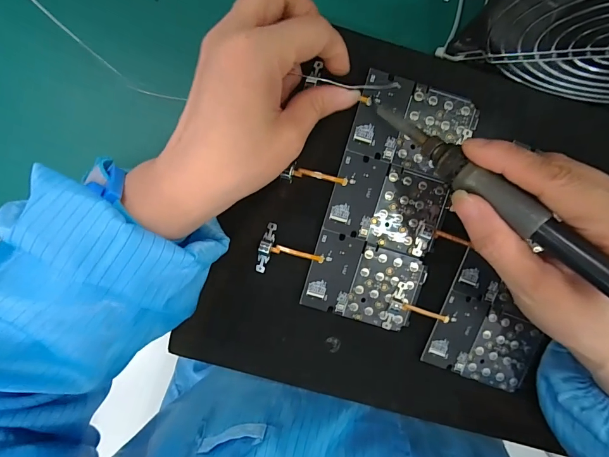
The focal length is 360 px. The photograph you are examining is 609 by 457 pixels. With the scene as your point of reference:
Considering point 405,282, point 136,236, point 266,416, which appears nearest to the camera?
point 136,236

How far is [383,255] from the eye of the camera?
24.9 cm

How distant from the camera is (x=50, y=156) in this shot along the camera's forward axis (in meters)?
0.69

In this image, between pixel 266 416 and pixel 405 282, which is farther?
pixel 405 282

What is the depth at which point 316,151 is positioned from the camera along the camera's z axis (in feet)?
0.80

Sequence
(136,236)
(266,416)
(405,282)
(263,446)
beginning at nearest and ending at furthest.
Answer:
1. (136,236)
2. (263,446)
3. (266,416)
4. (405,282)

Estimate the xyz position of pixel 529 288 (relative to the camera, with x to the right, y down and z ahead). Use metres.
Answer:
(0.108, 0.029, 0.171)

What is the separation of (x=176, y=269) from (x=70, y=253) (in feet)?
0.17

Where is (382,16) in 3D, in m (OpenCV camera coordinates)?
(0.054, -0.146, 0.246)

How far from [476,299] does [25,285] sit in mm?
274

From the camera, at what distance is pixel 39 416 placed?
204mm

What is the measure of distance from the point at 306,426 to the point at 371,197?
0.15m

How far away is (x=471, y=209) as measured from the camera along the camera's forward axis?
0.578 feet

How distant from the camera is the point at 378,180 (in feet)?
0.80

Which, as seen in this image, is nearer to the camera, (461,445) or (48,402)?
(48,402)

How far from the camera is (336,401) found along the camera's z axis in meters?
0.26

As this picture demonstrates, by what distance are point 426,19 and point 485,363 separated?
0.25 metres

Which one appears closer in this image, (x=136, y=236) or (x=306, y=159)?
(x=136, y=236)

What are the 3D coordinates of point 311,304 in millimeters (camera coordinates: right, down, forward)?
(5, 54, 252)

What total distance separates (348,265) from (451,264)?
0.238ft

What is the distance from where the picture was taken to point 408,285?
0.25 meters

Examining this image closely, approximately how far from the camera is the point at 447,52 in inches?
9.49

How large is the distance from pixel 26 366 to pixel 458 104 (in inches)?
12.14
